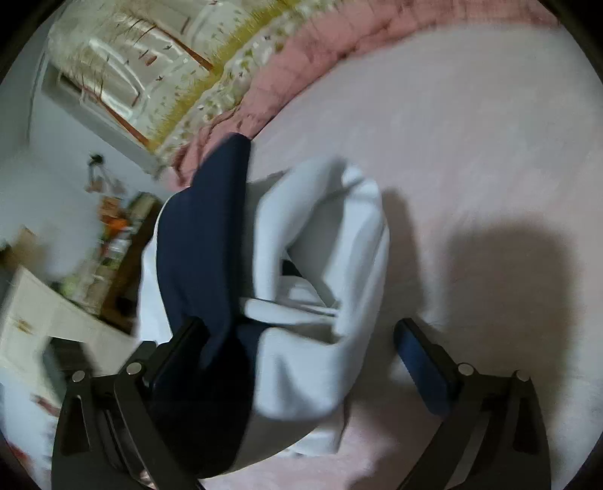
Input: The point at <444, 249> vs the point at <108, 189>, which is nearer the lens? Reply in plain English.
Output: Looking at the point at <444, 249> and the point at <108, 189>, what sits nearer the lens is the point at <444, 249>.
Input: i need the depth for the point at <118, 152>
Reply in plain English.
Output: The camera is separated from the point at <118, 152> by 1.135 metres.
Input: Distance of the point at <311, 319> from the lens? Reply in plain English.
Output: The depth of the point at <311, 319> is 0.093 metres.
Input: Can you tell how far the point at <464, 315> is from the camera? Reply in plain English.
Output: From where the picture was taken, the point at <464, 315> is about 0.082 metres away.
